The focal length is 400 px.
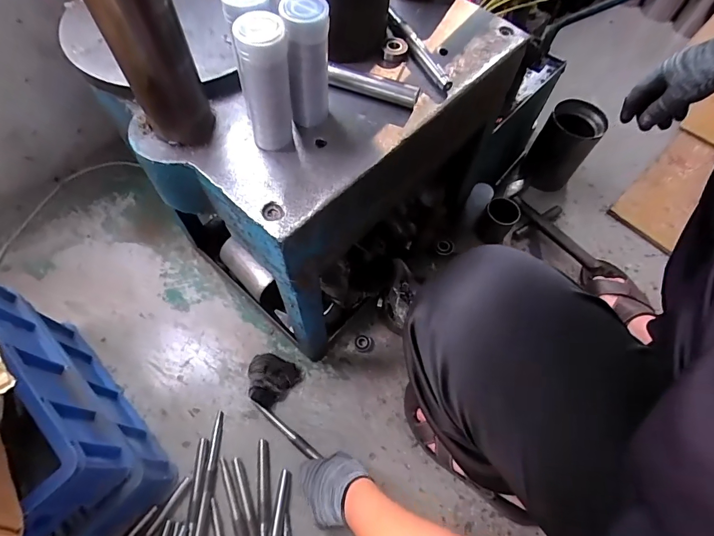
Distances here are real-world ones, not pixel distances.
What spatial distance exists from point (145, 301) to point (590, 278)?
0.928m

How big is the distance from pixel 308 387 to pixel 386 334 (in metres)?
0.184

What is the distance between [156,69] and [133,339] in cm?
59.3

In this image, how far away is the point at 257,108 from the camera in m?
0.378

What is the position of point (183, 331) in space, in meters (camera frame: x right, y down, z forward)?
(-0.346, 0.126, 0.791)

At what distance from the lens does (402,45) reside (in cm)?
50.1

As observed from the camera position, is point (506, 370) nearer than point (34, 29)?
Yes

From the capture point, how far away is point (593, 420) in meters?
0.294

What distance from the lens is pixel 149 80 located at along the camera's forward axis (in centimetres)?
36.0

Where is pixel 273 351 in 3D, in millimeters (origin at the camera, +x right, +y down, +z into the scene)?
(-163, 163, 772)

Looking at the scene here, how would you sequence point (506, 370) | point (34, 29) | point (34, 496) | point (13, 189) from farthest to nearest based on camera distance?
point (13, 189), point (34, 29), point (34, 496), point (506, 370)

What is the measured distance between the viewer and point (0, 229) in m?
0.899

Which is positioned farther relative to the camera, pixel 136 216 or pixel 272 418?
pixel 136 216

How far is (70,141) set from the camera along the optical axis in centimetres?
93.7

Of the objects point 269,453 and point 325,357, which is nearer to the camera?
point 269,453

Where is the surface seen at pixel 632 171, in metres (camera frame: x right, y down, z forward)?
(0.710, -0.248, 1.021)

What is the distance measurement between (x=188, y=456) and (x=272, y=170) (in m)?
0.543

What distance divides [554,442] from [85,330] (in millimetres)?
833

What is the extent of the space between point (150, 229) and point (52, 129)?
0.311m

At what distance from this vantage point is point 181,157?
418 millimetres

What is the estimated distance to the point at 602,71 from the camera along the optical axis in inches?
51.50

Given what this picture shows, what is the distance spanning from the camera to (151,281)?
0.836 metres

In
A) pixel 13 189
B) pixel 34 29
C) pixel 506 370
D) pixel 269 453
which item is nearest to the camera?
pixel 506 370
